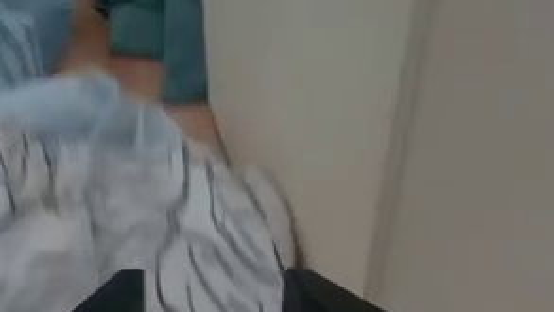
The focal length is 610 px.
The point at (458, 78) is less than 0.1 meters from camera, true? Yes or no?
No.
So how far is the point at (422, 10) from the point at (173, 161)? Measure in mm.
Just about 132 millimeters.
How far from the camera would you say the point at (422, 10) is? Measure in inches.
Estimated at 5.7 inches.
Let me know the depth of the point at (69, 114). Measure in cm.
I'd estimate 32.5 centimeters.
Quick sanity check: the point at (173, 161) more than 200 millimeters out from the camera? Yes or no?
Yes.
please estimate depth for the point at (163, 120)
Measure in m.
Maybe 0.342 meters.
